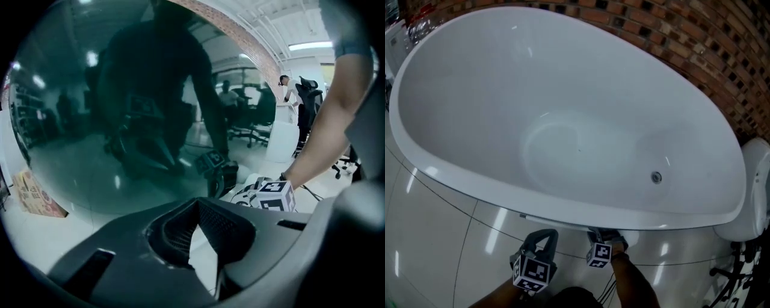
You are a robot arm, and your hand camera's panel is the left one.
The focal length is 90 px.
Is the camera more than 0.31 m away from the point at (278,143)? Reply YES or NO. YES
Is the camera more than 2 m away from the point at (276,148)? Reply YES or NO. NO
